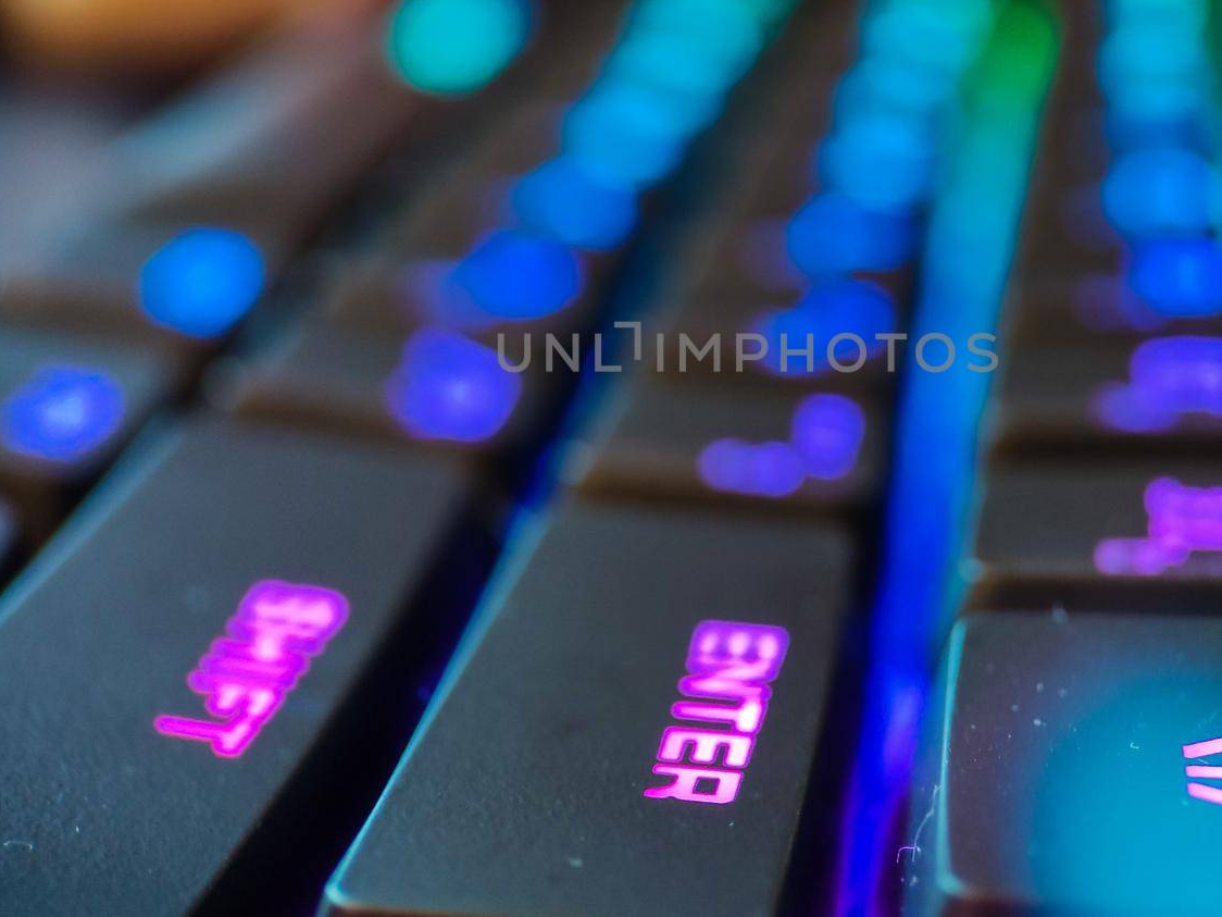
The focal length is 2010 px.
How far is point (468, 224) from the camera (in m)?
0.13
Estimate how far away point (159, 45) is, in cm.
16.5
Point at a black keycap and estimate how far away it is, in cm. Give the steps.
Position in the image: (400, 387)
Endpoints: (212, 376), (563, 394)
Apparent size = sqrt((563 - 212)**2 + (394 - 376)**2) = 351 px
Real size ~ 2.0 cm
Depth = focal length * real size / apparent size = 2010 * 2.0 / 351 = 11.5 cm
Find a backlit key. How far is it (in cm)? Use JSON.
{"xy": [1135, 541], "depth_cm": 10.0}
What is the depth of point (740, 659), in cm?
9.3
